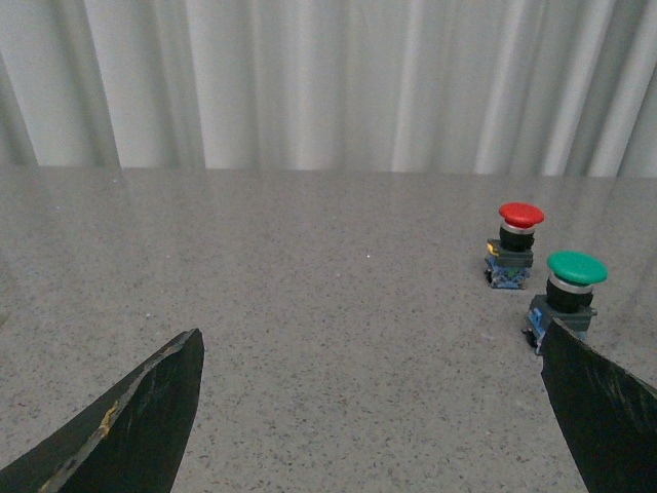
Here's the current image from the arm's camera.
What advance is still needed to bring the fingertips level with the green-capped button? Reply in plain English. 0.163 metres ahead.
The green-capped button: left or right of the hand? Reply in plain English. Right, judging by the image.
